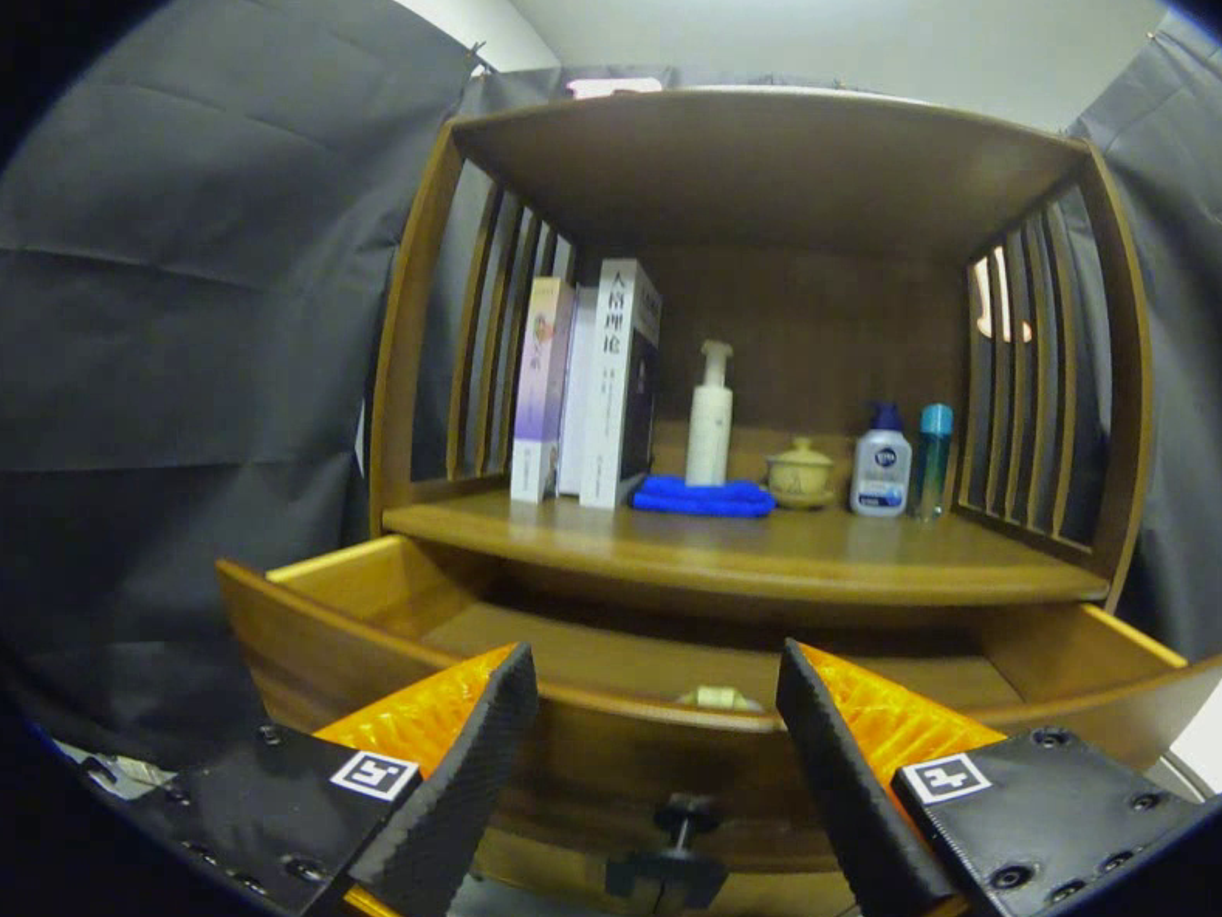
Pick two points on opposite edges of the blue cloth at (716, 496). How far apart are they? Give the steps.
Actual size ~ 13.1 cm
Opposite edges: (636, 491), (773, 501)
Apparent size = sqrt((773 - 636)**2 + (501 - 491)**2) = 137 px
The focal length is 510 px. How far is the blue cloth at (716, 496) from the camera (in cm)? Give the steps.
Distance from the camera = focal length * actual size / apparent size = 510 * 13.1 / 137 = 48.8 cm
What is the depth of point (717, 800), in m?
0.136
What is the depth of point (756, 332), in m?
0.627
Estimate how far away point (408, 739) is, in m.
0.080
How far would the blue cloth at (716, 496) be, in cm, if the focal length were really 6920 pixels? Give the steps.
Distance from the camera = focal length * actual size / apparent size = 6920 * 13.1 / 137 = 661.7 cm
